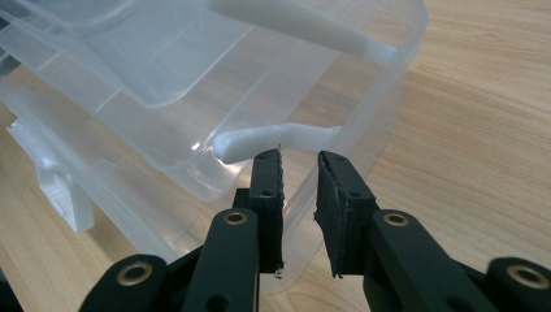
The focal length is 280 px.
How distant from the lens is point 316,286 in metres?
0.182

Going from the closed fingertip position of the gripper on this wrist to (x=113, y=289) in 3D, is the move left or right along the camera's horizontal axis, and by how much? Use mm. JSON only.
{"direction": "left", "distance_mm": 38}

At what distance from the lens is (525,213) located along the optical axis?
177 millimetres

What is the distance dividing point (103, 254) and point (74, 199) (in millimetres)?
84

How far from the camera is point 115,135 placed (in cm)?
30.0

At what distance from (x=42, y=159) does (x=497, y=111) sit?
0.312m

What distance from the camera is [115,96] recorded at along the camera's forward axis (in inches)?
12.92

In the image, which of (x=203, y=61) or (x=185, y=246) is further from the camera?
(x=203, y=61)

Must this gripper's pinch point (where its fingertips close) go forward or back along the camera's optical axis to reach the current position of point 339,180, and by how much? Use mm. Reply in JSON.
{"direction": "back", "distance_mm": 30}

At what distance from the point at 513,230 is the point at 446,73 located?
0.459 ft

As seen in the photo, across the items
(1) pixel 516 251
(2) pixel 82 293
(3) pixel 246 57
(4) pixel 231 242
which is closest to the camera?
(4) pixel 231 242

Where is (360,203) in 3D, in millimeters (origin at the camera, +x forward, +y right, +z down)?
(73, 22, 12)

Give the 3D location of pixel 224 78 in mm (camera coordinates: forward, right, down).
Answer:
(301, -54, -82)

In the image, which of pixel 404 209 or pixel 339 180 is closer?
pixel 339 180

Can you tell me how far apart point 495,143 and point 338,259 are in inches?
7.67

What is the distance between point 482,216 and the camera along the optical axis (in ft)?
0.596

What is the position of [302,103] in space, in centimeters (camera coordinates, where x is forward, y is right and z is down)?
(26.6, 2.6, -4.9)

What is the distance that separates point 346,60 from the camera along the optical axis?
0.284 m

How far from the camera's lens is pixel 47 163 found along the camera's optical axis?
15.5cm

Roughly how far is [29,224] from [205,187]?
0.179m

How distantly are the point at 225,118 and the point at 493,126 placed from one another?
0.723 ft

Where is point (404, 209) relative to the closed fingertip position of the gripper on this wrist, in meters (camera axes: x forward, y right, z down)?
(0.082, 0.081, 0.031)

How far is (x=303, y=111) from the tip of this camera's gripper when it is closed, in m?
0.157

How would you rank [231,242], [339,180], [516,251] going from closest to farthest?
[231,242] < [339,180] < [516,251]

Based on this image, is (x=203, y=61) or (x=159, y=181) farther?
(x=203, y=61)

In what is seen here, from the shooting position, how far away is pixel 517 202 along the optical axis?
0.595ft

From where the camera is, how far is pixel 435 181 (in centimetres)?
20.0
